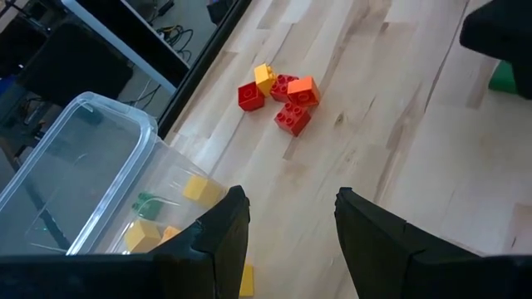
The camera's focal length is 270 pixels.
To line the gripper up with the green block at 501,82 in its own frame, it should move 21.0 centimetres right and 3.1 centimetres up.
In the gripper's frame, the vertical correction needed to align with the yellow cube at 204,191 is 10.2 centimetres down.
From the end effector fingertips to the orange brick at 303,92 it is 24.2 centimetres.
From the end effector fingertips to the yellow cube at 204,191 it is 23.8 centimetres.
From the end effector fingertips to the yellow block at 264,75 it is 28.5 centimetres.
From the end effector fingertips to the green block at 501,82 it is 26.8 centimetres.
